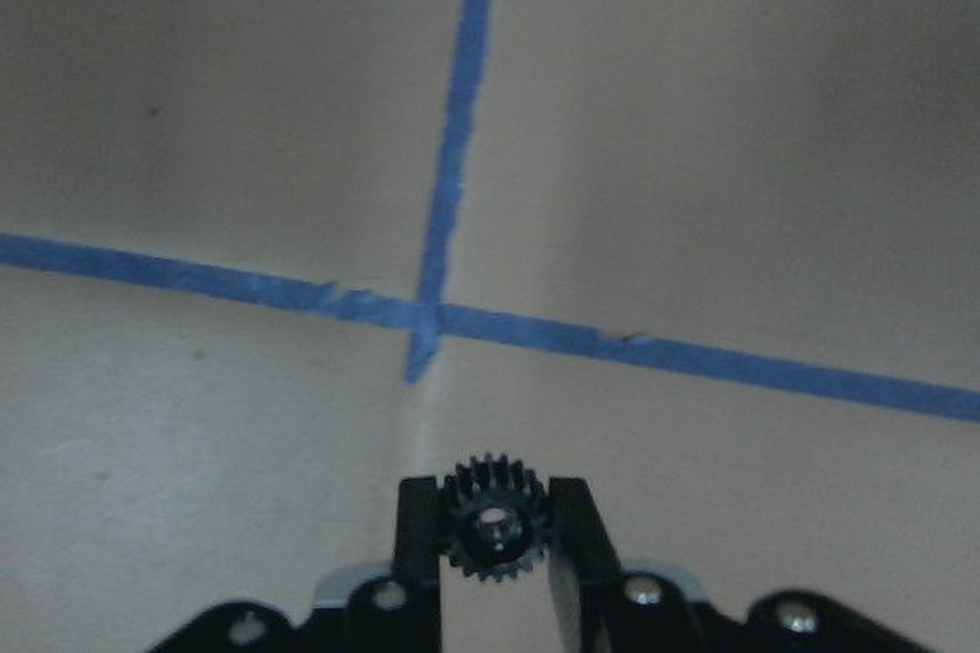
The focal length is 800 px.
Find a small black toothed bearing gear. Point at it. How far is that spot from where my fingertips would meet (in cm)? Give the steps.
Where the fingertips would meet: at (492, 528), depth ≈ 16.0 cm
Small black toothed bearing gear: at (496, 531), depth ≈ 15.2 cm
Forward = object depth − fingertip depth = 15.2 − 16.0 = -0.8 cm
Right of the fingertips ≈ 0.0 cm
Down from the fingertips ≈ -0.2 cm
Distance = √(forward² + right² + down²) = √((-0.8)² + 0.0² + (-0.2)²) = 0.8 cm
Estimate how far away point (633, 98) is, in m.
0.248
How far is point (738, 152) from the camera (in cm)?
24.9
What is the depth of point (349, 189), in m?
0.251
